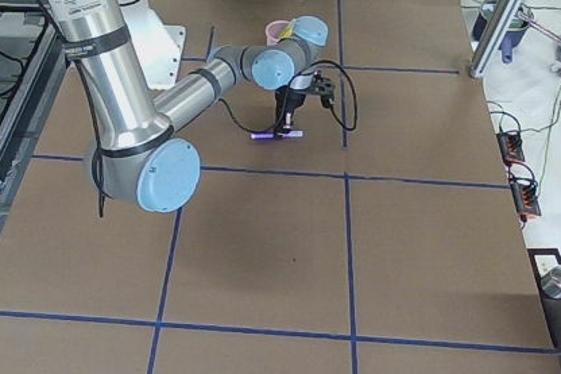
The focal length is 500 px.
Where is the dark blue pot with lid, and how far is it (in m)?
(515, 37), 1.650 m
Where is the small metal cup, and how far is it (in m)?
(558, 282), 1.089 m
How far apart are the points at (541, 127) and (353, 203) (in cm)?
70.1
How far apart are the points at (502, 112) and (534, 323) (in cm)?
70.6
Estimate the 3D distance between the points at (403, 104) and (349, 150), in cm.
23.6
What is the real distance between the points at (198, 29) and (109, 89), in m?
0.941
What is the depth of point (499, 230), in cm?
115.1
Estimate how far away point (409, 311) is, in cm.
104.2
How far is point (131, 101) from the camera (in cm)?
71.4
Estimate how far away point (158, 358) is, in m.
0.982
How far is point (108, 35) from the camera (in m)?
0.665
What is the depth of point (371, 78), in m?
1.445
